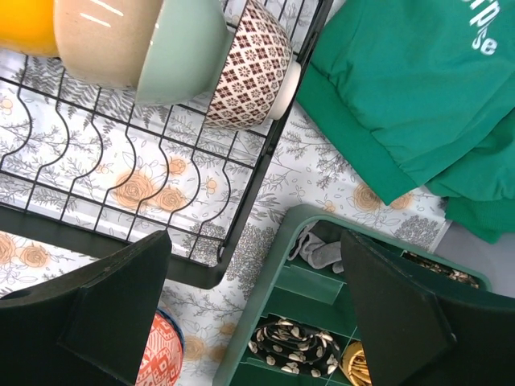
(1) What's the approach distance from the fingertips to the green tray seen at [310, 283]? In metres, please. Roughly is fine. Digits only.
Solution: 0.09
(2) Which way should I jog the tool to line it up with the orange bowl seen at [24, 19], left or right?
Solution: left
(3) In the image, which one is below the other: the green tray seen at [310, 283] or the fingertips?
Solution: The green tray seen at [310, 283]
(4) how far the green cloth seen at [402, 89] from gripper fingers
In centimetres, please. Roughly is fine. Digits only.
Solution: 23
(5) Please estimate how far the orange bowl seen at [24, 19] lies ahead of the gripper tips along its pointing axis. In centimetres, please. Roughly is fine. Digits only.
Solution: 15
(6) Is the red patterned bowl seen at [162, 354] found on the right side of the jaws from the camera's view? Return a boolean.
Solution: False
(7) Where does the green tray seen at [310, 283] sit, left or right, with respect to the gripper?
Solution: right
